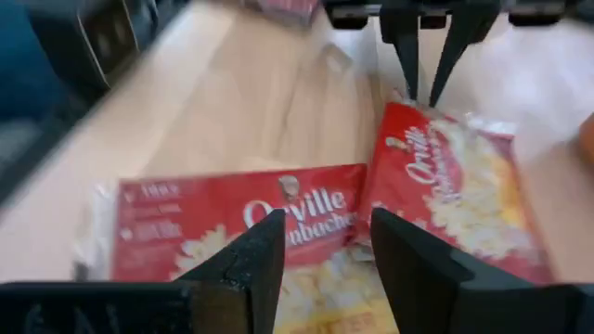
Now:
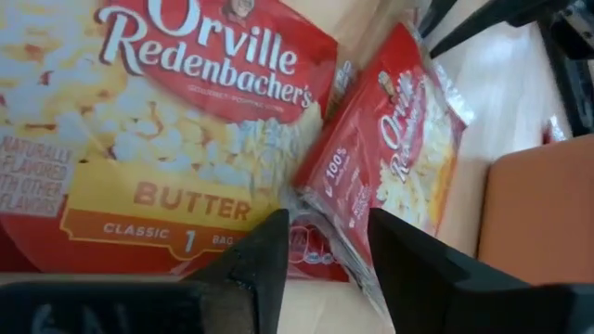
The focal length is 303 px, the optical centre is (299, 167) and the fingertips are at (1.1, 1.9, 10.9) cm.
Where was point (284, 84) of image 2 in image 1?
[344, 215]
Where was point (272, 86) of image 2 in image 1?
[337, 221]
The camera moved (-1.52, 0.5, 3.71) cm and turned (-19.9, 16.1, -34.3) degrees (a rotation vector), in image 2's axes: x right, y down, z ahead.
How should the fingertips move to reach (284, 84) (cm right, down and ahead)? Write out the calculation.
Match in image 1: (344, 215)
Lens distortion: small
With the camera's turn undone = (344, 215) rotated by (19.9, -16.1, 34.3) degrees = (259, 106)
Disparity in x = 259 - 284 = -25 px
Pixels from centre = 259 - 299 = -40 px
Depth = (focal length * move right - pixels from centre * move ahead) / disparity = (303 * (-1.52) - (-40) * 3.71) / (-25) = (-460.56 - (-148.4)) / (-25) = -312.16 / (-25) = 12.5 cm
Right of the camera = (x - centre x) * depth / focal length = (284 - 299) * 12.5 / 303 = -0.6 cm
Down from the camera = (y - centre y) * depth / focal length = (84 - 167) * 12.5 / 303 = -3.4 cm
Offset = (right, down, depth) - fingertips = (-0.6, -3.4, 12.5) - (1.1, 1.9, 10.9) = (-1.7, -5.3, 1.6) cm
Between the fingers? no
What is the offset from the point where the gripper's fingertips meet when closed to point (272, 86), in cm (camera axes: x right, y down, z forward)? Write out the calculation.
Match in image 1: (337, 221)
Lens distortion: small
With the camera's turn undone = (337, 221) rotated by (19.9, -16.1, 34.3) degrees = (249, 107)
Disparity in x = 249 - 272 = -23 px
Pixels from centre = 249 - 299 = -50 px
Depth = (focal length * move right - pixels from centre * move ahead) / disparity = (303 * (-1.52) - (-50) * 3.71) / (-23) = (-460.56 - (-185.5)) / (-23) = -275.06 / (-23) = 12.0 cm
Right of the camera = (x - centre x) * depth / focal length = (272 - 299) * 12.0 / 303 = -1.1 cm
Down from the camera = (y - centre y) * depth / focal length = (86 - 167) * 12.0 / 303 = -3.2 cm
Offset = (right, down, depth) - fingertips = (-1.1, -3.2, 12.0) - (1.1, 1.9, 10.9) = (-2.2, -5.1, 1.1) cm
Between the fingers? no
